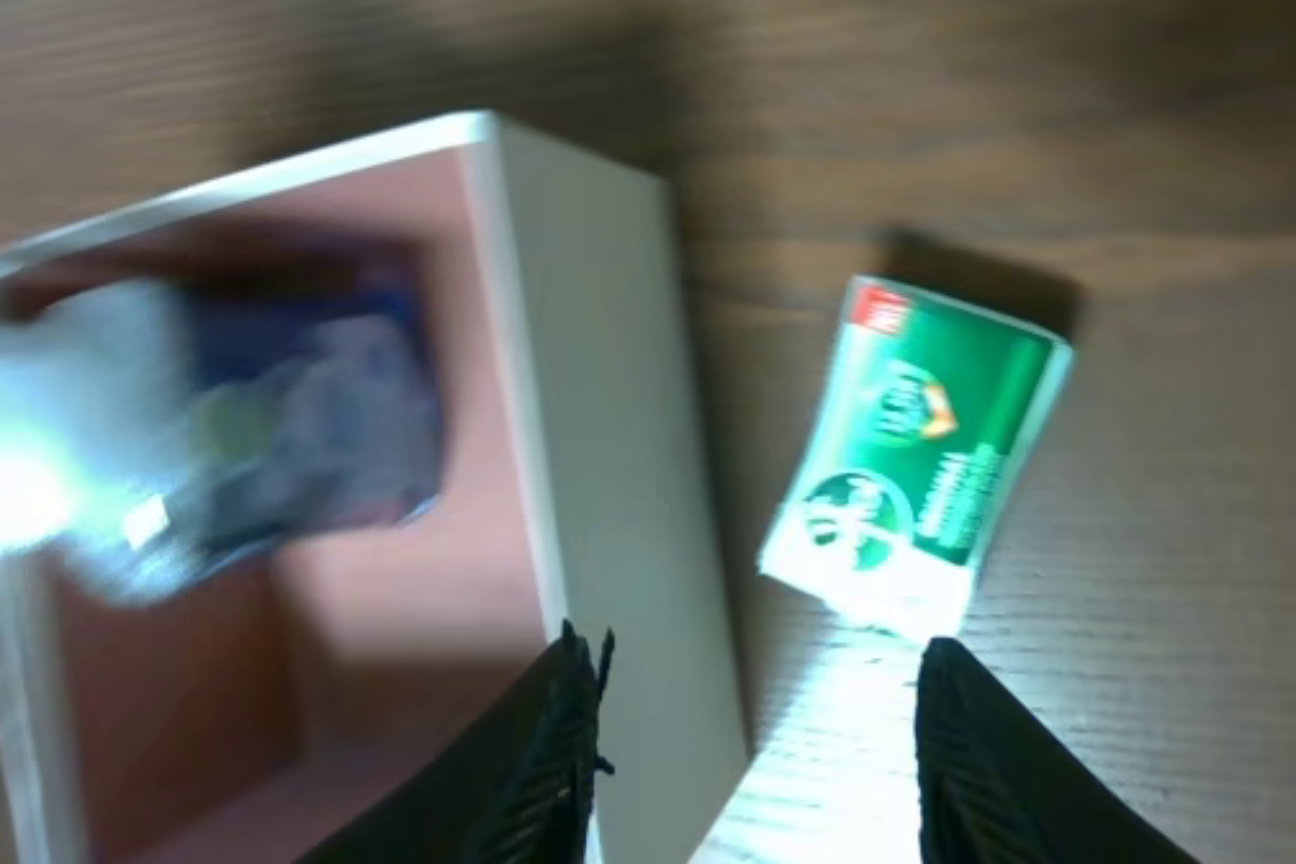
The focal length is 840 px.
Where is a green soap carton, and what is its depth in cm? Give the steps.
Position in the image: (950, 371)
Endpoints: (861, 620), (966, 305)
Size in pixels = sqrt((966 - 861)**2 + (620 - 305)**2) = 332 px
Real size ~ 8.4 cm
Depth = focal length * real size / size in pixels = 840 * 8.4 / 332 = 21.3 cm
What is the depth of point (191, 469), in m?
0.207
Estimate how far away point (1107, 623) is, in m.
0.227
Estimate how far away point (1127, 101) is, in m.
0.215
